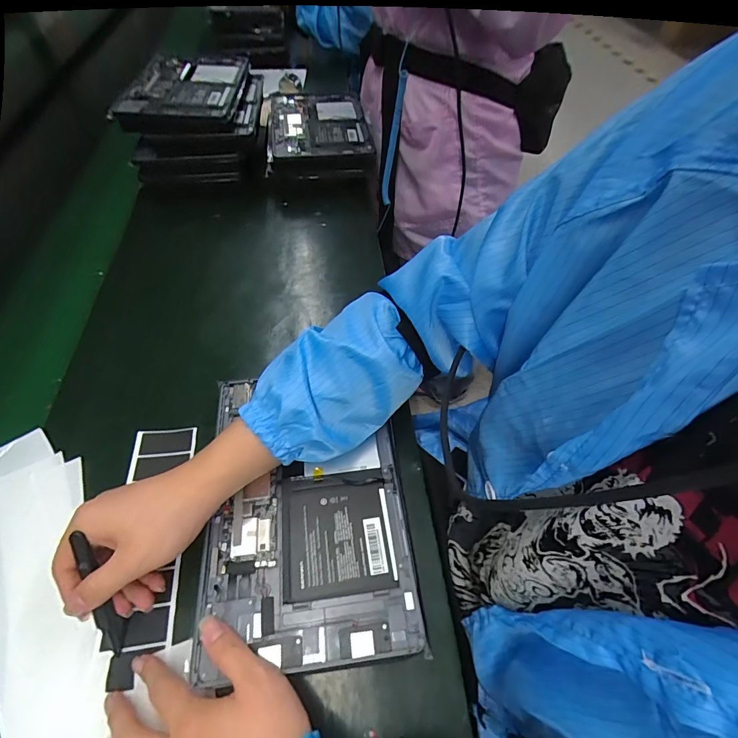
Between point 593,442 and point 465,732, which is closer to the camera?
point 593,442

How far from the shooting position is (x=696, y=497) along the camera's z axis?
0.565 ft

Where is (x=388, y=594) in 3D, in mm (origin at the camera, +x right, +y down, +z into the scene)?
(15, 177, 305)

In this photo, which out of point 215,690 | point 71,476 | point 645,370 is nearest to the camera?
point 645,370

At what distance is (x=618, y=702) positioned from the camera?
0.22 metres

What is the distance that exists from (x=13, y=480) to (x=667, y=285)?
1.775 feet

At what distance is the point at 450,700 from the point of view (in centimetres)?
28.6

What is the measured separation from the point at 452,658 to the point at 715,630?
0.20 m

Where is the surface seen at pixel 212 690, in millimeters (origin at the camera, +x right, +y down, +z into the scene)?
(-108, 222, 268)

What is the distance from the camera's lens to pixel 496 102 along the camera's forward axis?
566 millimetres

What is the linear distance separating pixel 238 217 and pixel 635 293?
615 mm

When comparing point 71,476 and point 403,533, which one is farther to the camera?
point 71,476

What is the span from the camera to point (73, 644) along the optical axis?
1.031 ft

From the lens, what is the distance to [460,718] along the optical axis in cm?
28.0

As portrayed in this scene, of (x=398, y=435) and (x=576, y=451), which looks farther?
(x=398, y=435)

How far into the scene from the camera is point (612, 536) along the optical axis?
0.21m

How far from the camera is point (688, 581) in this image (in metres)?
0.18

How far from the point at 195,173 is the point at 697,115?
695 millimetres

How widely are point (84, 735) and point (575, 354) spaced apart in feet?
1.40

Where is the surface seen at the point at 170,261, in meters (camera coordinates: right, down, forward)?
(-0.299, -0.161, 0.585)

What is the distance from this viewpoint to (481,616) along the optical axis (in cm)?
33.3

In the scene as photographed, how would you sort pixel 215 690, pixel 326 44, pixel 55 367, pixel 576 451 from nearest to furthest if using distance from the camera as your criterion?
pixel 576 451 → pixel 215 690 → pixel 55 367 → pixel 326 44

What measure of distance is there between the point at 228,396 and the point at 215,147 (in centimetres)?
46.7
